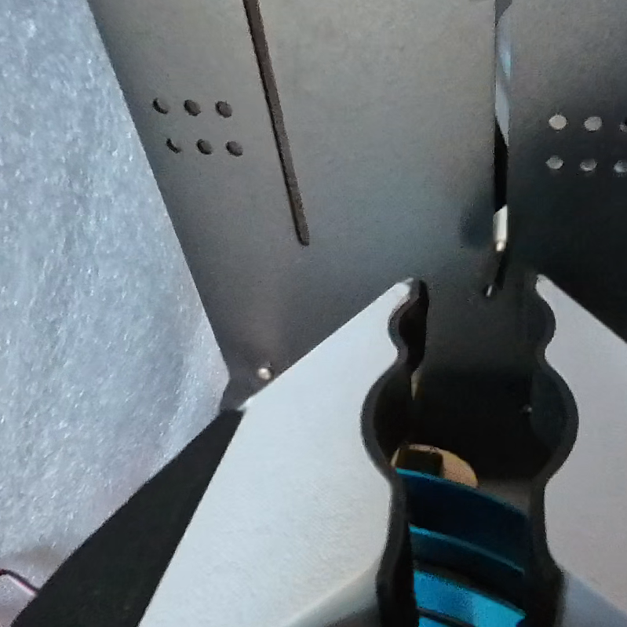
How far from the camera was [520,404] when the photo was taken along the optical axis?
0.647ft

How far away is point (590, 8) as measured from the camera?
12.2 centimetres

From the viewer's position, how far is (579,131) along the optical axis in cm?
13.7

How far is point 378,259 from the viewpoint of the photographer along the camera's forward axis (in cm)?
18.0

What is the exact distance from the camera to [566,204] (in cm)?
14.9

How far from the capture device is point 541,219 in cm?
15.4

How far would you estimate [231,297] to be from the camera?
0.685 feet
